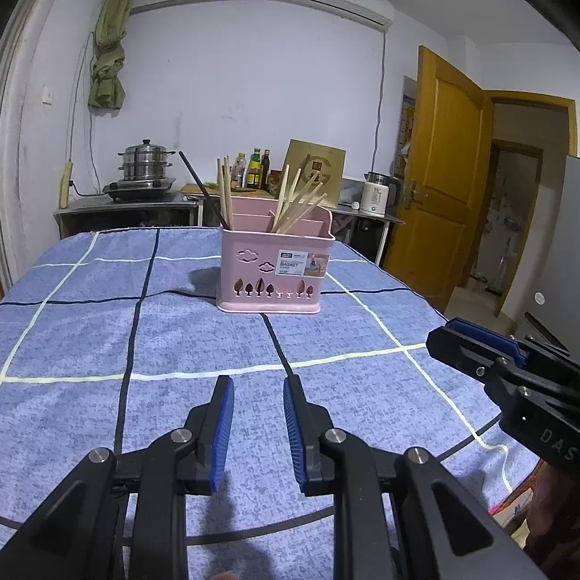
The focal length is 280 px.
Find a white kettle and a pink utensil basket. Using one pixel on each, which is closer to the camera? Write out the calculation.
White kettle: at (374, 200), depth: about 128.4 cm
Pink utensil basket: at (265, 275), depth: about 34.9 cm
Depths: 34.9 < 128.4
Answer: pink utensil basket
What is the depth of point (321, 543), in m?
0.130
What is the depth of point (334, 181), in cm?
121.0
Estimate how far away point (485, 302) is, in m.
2.530
